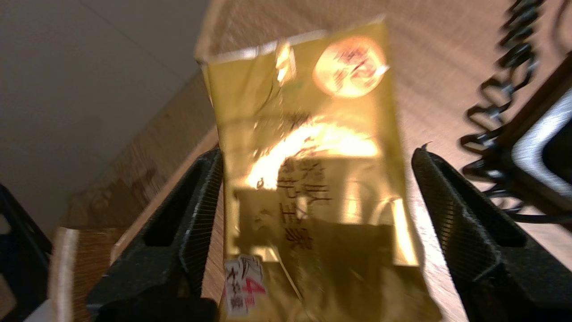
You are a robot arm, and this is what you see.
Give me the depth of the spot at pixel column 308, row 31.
Approximately 236 millimetres.
